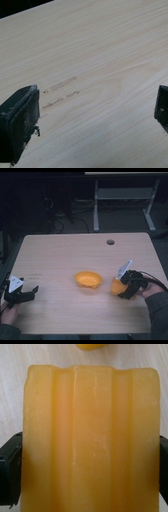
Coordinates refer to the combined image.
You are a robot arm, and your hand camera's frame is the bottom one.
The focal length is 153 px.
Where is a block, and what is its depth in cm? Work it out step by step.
Pixel: (91, 439)
Endpoints: (22, 438), (159, 439)
Span in the image = √((159 − 22)² + (439 − 438)²) = 137 px
Actual span ≈ 6.7 cm
Distance from the camera = focal length × actual span / span in the image = 153 × 6.7 / 137 = 7.5 cm
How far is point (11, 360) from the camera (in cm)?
16.6
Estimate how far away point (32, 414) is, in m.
0.07
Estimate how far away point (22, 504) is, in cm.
7.5
